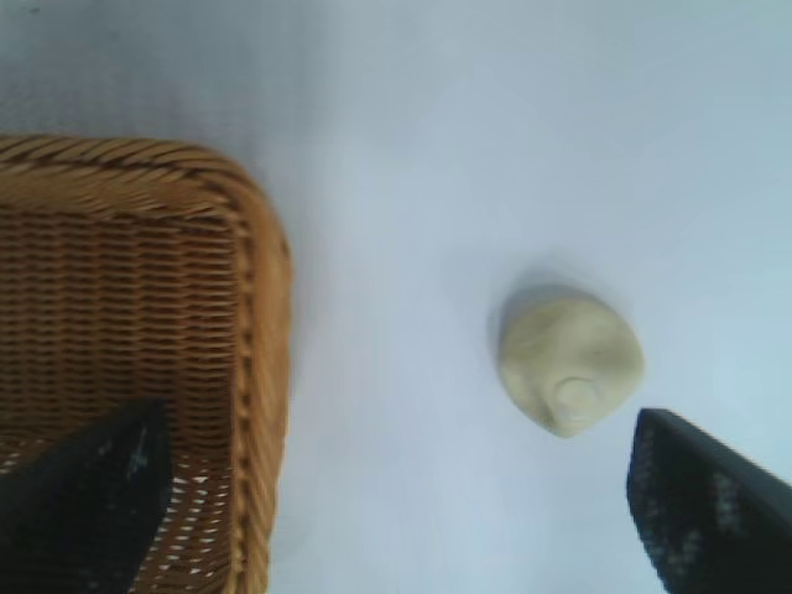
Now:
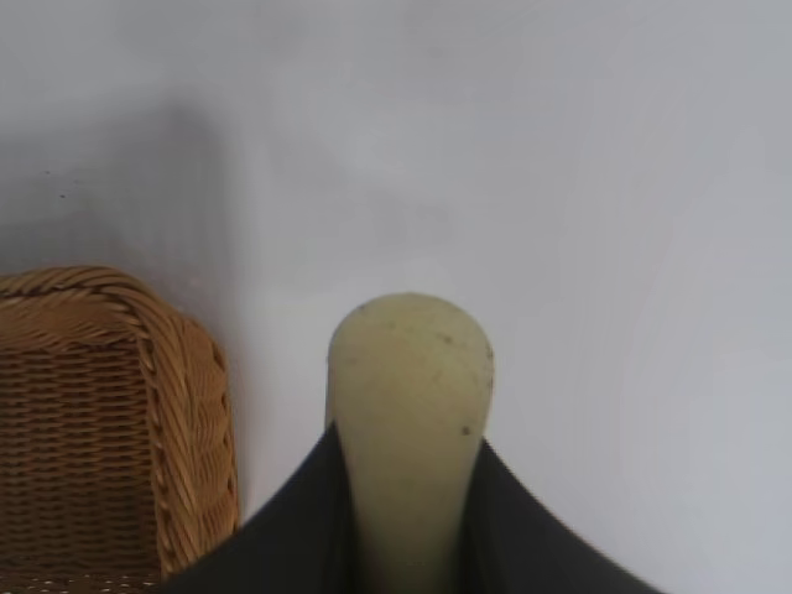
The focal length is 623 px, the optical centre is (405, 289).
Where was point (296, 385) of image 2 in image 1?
[358, 293]
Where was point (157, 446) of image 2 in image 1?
[244, 353]
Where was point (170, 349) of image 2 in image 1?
[270, 253]
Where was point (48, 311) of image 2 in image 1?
[121, 184]
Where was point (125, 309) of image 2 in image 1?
[226, 202]
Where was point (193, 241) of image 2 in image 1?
[262, 120]
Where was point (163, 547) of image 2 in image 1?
[237, 452]
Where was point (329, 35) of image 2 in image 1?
out of view
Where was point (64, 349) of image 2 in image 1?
[109, 217]
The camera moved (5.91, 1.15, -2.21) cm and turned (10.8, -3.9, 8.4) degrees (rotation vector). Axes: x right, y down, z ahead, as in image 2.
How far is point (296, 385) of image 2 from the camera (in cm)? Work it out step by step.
Match in image 1: (358, 293)
Lens distortion: small
With the camera's turn undone = (358, 293) rotated by (-10.8, 3.9, -8.4) degrees = (410, 415)
Disparity in x = 410 − 296 = 114 px
Pixels from centre = 410 − 405 = 5 px
Depth = (focal length × move right − pixels from centre × move ahead) / disparity = (623 × 5.91 − 5 × (-2.21)) / 114 = (3681.93 − (-11.05)) / 114 = 3692.98 / 114 = 32.4 cm
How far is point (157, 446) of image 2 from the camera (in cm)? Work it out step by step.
Match in image 1: (244, 353)
Lens distortion: small
With the camera's turn undone = (244, 353) rotated by (-10.8, 3.9, -8.4) degrees = (303, 494)
Disparity in x = 303 − 157 = 146 px
Pixels from centre = 303 − 405 = -102 px
Depth = (focal length × move right − pixels from centre × move ahead) / disparity = (623 × 5.91 − (-102) × (-2.21)) / 146 = (3681.93 − 225.42) / 146 = 3456.51 / 146 = 23.7 cm
